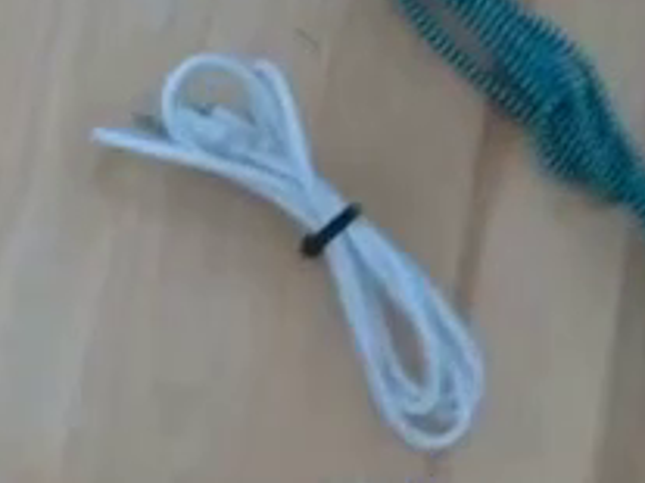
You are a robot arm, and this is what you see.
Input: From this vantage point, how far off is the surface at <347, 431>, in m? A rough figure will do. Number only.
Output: 0.27
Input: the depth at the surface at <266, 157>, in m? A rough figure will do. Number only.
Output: 0.26
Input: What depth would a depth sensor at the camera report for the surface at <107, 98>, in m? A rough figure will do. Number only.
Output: 0.28
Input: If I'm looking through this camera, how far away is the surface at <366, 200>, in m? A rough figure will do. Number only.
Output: 0.29
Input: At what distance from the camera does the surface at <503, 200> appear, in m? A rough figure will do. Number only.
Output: 0.29
